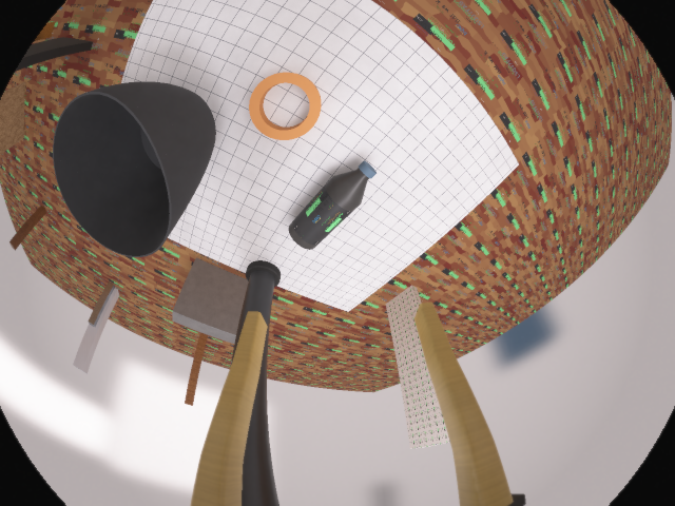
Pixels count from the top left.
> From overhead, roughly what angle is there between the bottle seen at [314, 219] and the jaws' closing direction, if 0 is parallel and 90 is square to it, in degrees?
47°
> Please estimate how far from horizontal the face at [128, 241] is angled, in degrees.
89°
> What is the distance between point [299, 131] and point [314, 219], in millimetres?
150 mm
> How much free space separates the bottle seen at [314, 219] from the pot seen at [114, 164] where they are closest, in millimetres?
184 mm
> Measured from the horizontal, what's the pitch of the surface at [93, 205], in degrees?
87°
